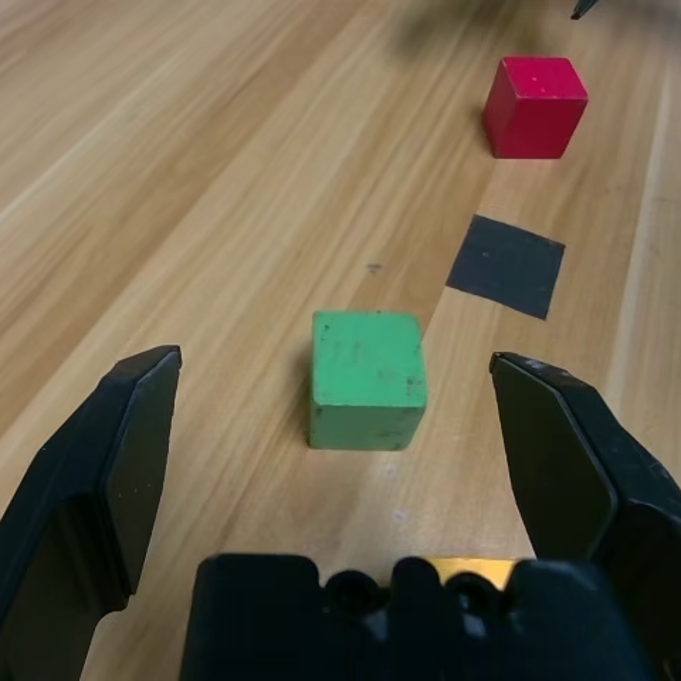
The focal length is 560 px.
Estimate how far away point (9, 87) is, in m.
0.364
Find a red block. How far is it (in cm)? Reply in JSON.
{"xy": [536, 102], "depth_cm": 28.9}
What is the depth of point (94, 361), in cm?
24.6
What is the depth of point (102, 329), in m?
0.255
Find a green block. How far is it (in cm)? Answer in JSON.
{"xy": [371, 393], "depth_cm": 19.1}
